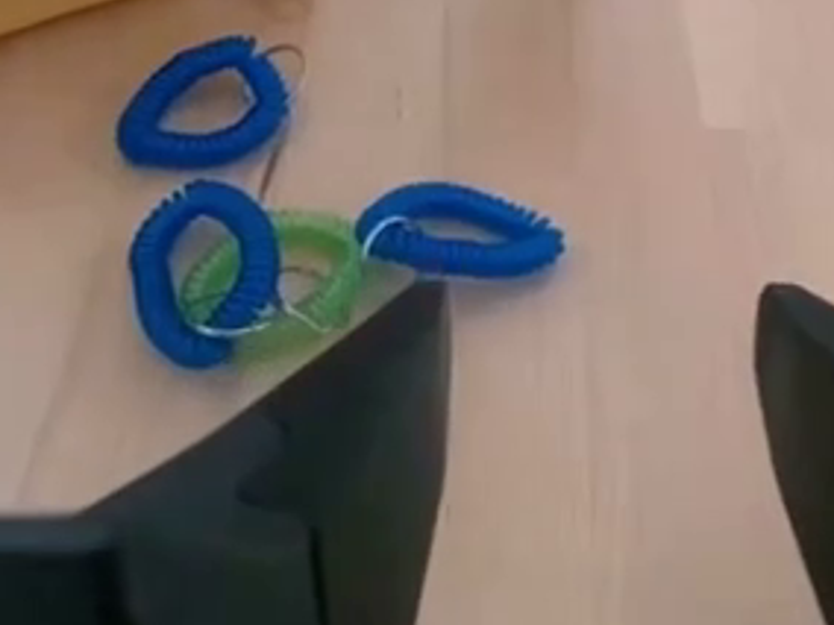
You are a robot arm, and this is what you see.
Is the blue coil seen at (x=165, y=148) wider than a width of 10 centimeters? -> no
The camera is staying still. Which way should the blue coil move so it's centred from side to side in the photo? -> right
